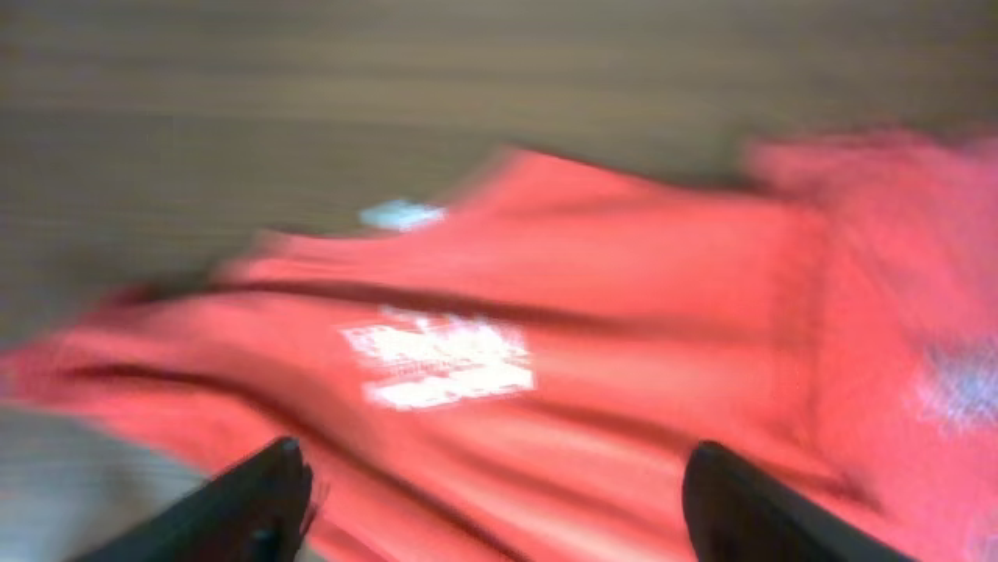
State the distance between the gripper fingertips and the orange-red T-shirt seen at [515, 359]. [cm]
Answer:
25.2
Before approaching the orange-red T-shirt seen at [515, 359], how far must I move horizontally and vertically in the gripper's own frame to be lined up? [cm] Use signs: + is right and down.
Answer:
1.3, 12.2
